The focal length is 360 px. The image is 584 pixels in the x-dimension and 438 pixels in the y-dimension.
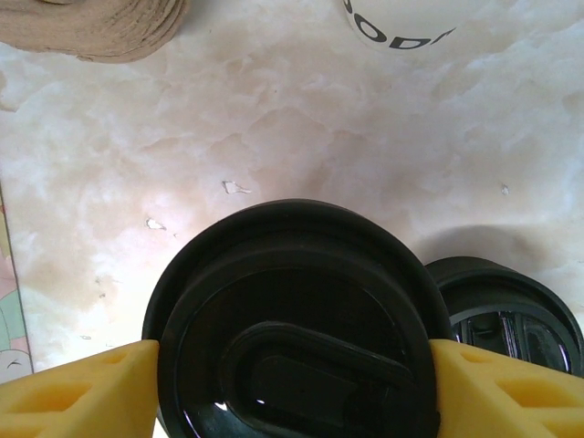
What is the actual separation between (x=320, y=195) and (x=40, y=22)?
0.468 feet

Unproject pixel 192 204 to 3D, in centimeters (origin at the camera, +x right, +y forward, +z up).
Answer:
(-5.8, 20.9, 1.0)

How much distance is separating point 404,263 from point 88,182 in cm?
19.2

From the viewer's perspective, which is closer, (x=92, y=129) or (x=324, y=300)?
(x=324, y=300)

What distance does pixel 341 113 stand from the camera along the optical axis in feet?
0.651

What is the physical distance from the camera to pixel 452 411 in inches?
3.08

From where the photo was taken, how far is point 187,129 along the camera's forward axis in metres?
0.204

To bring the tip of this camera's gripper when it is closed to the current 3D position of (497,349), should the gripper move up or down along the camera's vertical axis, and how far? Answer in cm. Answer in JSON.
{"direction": "down", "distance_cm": 2.3}

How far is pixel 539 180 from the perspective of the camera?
7.74 inches

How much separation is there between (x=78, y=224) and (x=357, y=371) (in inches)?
7.67

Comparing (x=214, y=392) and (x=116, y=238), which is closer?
(x=214, y=392)

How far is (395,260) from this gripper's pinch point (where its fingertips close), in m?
0.038

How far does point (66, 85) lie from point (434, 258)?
0.234 m

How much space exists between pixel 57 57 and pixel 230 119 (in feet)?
0.350

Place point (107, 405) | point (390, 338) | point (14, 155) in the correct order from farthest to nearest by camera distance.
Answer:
point (14, 155) > point (390, 338) > point (107, 405)

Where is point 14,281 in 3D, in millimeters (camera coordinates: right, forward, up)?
(-171, 218, -36)

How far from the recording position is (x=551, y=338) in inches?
6.23

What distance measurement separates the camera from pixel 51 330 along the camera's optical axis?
22.2cm

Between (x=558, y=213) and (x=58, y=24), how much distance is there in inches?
9.91

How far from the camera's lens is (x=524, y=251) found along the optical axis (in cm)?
20.1

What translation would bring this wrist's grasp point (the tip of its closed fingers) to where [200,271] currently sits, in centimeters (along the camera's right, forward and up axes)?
(-2.5, 0.0, 2.3)

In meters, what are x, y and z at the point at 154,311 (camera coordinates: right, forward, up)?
(-0.038, 0.100, -0.025)

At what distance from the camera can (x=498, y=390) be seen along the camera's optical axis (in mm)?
66

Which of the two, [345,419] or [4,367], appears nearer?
[345,419]

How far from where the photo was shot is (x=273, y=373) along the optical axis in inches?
3.52

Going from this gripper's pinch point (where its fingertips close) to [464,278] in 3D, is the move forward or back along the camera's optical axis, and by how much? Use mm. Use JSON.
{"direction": "forward", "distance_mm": 77}

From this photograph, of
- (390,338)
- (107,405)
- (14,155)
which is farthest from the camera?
(14,155)
